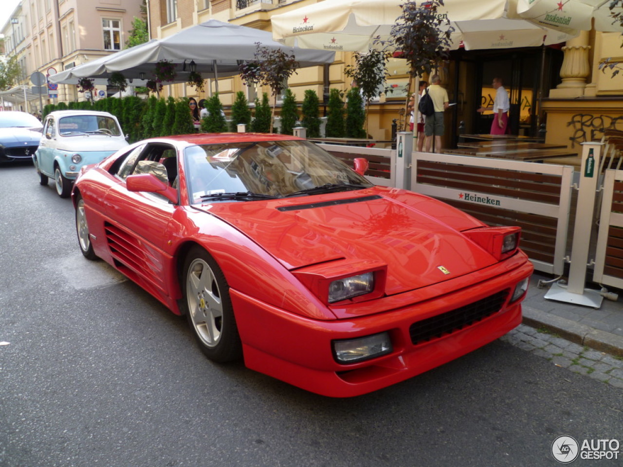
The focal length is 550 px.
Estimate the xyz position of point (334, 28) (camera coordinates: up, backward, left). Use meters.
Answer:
(2.81, -7.49, -0.32)

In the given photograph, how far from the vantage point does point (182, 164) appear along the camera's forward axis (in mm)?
3938

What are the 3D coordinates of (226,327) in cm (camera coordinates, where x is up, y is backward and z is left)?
(-55, -316, 49)

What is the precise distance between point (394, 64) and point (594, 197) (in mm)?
9018

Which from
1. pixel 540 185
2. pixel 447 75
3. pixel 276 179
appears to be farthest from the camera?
pixel 447 75

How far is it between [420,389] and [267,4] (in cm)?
1798

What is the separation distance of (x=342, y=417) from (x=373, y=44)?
26.0 ft

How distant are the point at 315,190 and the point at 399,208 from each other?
0.63 meters

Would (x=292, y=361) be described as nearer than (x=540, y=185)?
Yes

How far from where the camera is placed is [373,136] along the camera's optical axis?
14.8m

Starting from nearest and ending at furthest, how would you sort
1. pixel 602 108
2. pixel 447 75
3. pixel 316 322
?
1. pixel 316 322
2. pixel 602 108
3. pixel 447 75

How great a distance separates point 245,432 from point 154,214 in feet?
6.08

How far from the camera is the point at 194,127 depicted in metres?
14.2

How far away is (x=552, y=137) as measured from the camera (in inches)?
407

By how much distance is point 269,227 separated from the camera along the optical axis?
321 cm

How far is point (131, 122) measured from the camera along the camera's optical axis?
17.2m

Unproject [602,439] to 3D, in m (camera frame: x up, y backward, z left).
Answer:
(-1.00, -2.65, -1.41)

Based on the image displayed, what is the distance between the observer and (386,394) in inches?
120

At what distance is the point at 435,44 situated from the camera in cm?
690

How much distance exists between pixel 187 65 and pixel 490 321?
502 inches

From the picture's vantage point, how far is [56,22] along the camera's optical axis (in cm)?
4509

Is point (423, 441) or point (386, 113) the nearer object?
point (423, 441)

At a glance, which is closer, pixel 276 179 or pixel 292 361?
pixel 292 361
